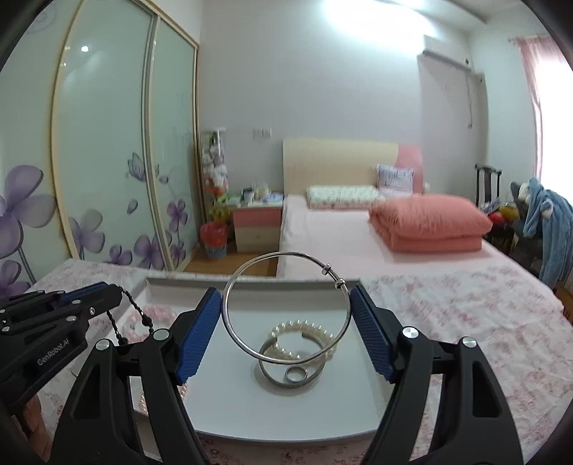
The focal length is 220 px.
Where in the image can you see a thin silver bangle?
(287,308)

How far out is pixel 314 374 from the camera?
18.2 centimetres

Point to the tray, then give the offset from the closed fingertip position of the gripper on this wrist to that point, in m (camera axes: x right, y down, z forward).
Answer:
(287, 404), offset (0.000, 0.118, 0.024)

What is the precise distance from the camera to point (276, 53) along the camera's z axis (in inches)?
66.40

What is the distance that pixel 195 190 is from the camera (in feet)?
6.768

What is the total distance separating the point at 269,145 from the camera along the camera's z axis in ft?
6.720

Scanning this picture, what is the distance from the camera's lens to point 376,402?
0.143 m

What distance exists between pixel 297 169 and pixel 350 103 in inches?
34.71

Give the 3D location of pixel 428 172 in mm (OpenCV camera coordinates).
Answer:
(1602, -672, 2051)

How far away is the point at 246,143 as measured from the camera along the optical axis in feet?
6.700

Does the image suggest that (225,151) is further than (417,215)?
Yes

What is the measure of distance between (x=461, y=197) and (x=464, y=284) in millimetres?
2686

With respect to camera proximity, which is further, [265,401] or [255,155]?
[255,155]

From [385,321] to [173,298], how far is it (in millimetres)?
305

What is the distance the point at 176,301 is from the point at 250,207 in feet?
5.410

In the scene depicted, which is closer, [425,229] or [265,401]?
[265,401]

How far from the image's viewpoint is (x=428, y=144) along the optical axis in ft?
6.370

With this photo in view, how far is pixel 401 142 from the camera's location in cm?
196.3

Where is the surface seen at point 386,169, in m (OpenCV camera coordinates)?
(0.962, -0.603, 1.906)
